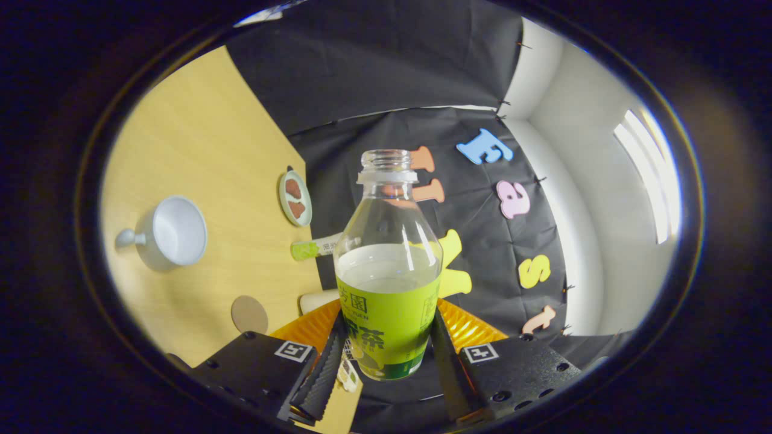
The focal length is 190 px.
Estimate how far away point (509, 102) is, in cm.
90.8
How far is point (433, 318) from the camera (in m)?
0.12
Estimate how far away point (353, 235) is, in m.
0.10
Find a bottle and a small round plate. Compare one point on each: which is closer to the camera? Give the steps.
Bottle: at (387, 255), depth ~ 9.3 cm
Small round plate: at (285, 198), depth ~ 57.0 cm
Comparison: 9.3 < 57.0
Closer to the camera: bottle
